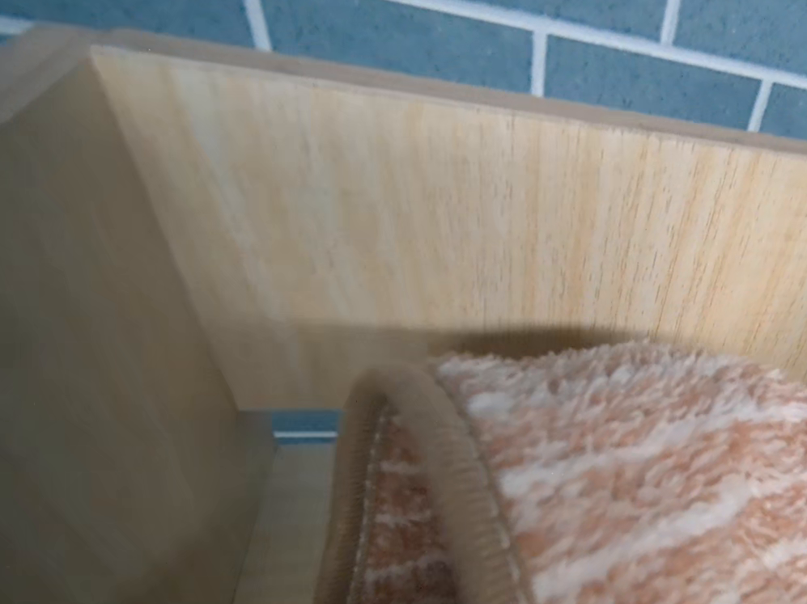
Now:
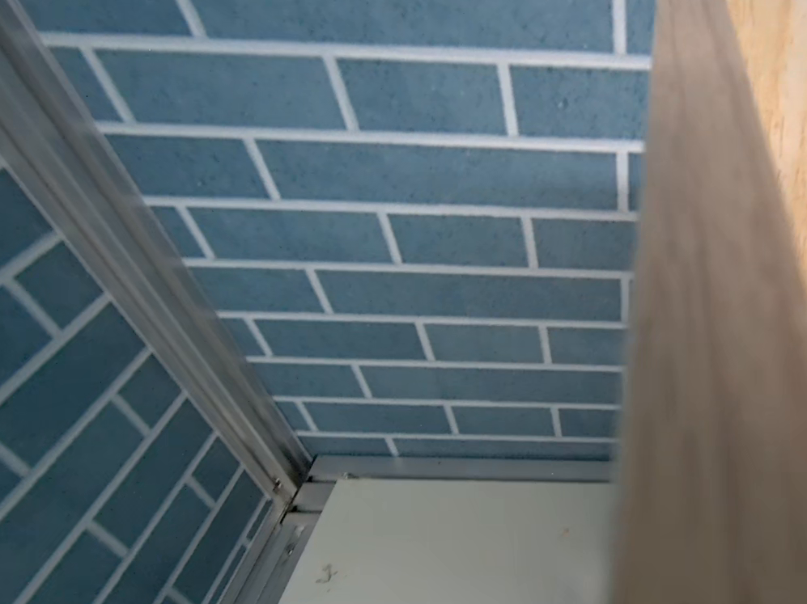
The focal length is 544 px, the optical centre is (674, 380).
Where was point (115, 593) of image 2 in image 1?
out of view
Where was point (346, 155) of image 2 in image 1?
out of view
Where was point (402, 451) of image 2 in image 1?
hidden
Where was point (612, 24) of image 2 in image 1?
[241, 26]
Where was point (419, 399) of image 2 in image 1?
hidden
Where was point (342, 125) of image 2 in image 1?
out of view
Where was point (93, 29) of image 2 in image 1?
out of view
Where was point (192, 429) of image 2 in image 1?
out of view
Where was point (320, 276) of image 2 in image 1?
out of view
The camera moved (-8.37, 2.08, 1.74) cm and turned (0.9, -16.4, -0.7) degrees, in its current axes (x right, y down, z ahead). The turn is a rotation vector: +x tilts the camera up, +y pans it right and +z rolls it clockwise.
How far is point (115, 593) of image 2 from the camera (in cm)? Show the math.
Match in image 1: out of view, so can't triangulate
Depth by eye ≈ 35.1 cm
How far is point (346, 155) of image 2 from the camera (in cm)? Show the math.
Match in image 1: out of view, so can't triangulate
Depth by eye ≈ 31.7 cm
